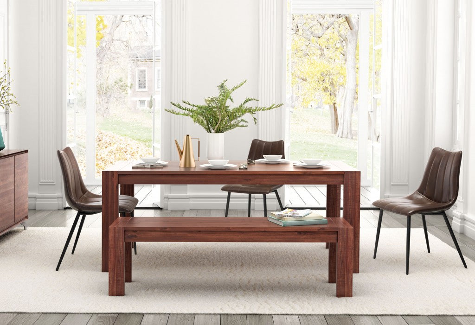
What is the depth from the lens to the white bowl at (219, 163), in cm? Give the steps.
Opposite edges: (208, 161), (228, 161)
Physical size across the view ≈ 13.4 cm
Apparent size = 228 − 208 = 20 px
Focal length ≈ 540 px
Depth = focal length × physical size ÷ apparent size = 540 × 13.4 ÷ 20 = 361.8 cm
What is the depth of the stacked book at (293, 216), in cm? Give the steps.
Opposite edges: (267, 217), (325, 217)
Physical size across the view ≈ 34.0 cm
Apparent size = 325 − 267 = 58 px
Depth = focal length × physical size ÷ apparent size = 540 × 34.0 ÷ 58 = 316.6 cm
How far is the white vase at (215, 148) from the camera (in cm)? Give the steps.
Opposite edges: (215, 133), (215, 159)
Physical size across the view ≈ 18.5 cm
Apparent size = 159 − 133 = 26 px
Depth = focal length × physical size ÷ apparent size = 540 × 18.5 ÷ 26 = 384.2 cm
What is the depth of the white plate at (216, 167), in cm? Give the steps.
Opposite edges: (200, 166), (236, 166)
Physical size across the view ≈ 24.1 cm
Apparent size = 236 − 200 = 36 px
Depth = focal length × physical size ÷ apparent size = 540 × 24.1 ÷ 36 = 361.5 cm
